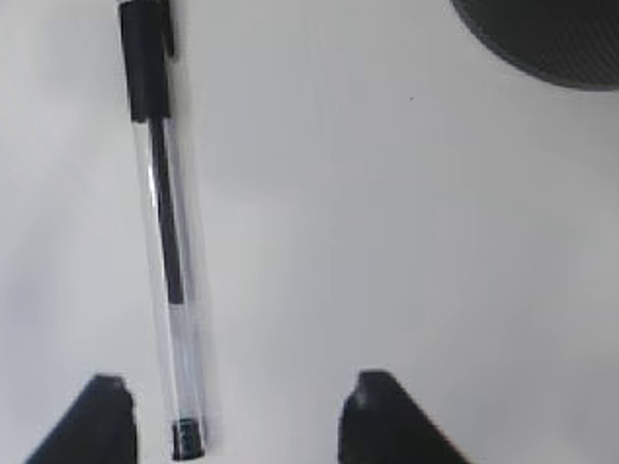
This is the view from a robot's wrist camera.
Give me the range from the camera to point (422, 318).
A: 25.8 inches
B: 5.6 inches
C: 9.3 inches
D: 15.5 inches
C
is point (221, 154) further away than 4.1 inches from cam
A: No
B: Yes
B
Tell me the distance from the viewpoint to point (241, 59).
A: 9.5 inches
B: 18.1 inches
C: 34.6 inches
A
